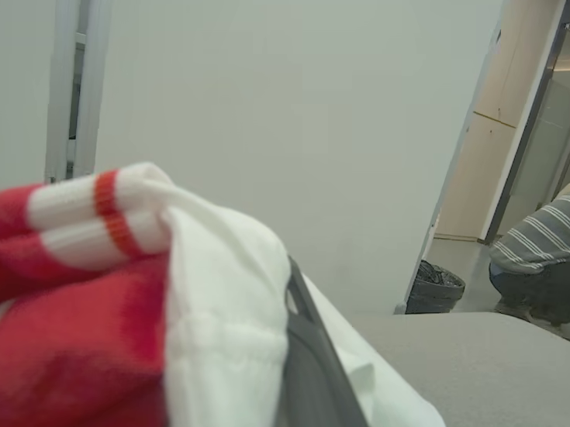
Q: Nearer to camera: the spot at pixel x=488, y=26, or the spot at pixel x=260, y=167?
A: the spot at pixel x=260, y=167
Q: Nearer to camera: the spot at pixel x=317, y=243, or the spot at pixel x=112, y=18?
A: the spot at pixel x=112, y=18
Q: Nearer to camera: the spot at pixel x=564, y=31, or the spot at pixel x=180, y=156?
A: the spot at pixel x=180, y=156
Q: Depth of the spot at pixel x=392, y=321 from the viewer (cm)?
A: roughly 71.8 centimeters
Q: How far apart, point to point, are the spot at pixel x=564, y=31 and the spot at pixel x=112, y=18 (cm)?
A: roughly 475.0 centimeters
